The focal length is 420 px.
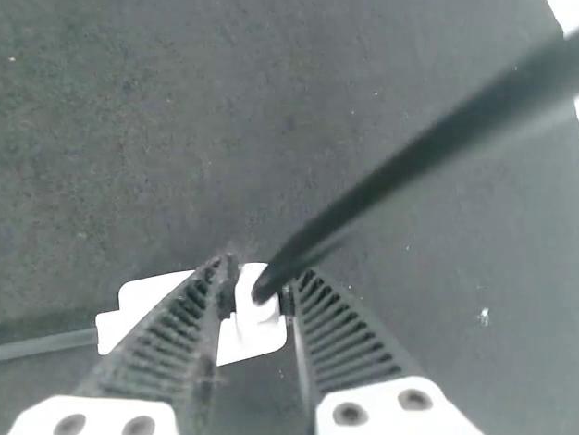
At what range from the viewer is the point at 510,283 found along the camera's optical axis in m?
0.193

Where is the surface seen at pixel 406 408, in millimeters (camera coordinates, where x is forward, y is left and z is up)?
(76, -21, -35)

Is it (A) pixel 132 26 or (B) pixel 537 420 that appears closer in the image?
(A) pixel 132 26

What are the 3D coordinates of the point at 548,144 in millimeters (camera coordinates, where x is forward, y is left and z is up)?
(207, -130, 36)

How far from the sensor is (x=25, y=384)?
0.399 feet

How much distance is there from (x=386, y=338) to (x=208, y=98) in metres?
0.097

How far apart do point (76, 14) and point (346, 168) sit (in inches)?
4.01

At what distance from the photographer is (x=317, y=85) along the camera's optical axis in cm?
15.6

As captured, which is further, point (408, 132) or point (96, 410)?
point (408, 132)

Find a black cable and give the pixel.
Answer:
[419, 149]

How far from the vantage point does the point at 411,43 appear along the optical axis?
0.175 m

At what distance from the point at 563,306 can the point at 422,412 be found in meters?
0.175

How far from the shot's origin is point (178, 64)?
13.9 centimetres

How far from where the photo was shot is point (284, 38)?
5.96 inches

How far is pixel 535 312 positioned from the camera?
19.9cm

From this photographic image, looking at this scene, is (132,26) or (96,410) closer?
(96,410)

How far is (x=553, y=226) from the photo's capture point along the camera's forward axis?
206 mm

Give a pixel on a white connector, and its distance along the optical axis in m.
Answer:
(257,320), 0.118 m

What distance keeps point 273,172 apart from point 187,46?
0.165ft
